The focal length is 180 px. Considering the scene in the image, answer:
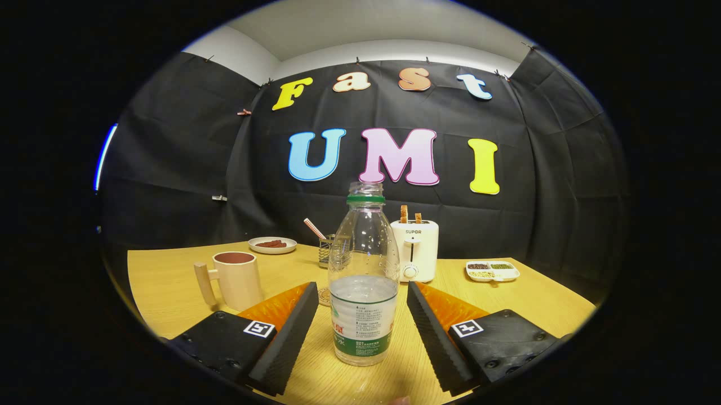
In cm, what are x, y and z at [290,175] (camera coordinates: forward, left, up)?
(89.3, 39.2, 20.1)

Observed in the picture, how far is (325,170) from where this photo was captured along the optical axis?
84.1 centimetres

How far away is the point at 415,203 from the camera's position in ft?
2.42

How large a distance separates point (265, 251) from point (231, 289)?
1.311 ft

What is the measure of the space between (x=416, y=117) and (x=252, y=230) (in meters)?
1.15

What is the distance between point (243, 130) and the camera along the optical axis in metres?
1.02

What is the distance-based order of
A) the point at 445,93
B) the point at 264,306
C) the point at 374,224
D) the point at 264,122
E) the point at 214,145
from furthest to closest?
1. the point at 264,122
2. the point at 214,145
3. the point at 445,93
4. the point at 374,224
5. the point at 264,306

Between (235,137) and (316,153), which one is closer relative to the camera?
(316,153)

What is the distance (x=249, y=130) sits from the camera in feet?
3.38

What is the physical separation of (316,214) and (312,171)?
0.786 feet

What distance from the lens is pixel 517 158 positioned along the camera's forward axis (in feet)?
2.12

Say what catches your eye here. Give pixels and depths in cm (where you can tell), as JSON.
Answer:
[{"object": "cup", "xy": [235, 279], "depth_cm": 21.9}, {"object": "table", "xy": [168, 280]}, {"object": "bottle", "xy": [364, 280], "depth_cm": 12.6}]

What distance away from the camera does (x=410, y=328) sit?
0.698 feet

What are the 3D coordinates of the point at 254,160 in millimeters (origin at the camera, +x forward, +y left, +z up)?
(976, 696, 353)

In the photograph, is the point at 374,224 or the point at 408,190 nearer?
the point at 374,224

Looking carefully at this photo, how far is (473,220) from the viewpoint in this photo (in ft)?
2.24

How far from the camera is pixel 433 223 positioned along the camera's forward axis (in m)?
0.46

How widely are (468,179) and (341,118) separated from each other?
0.71m
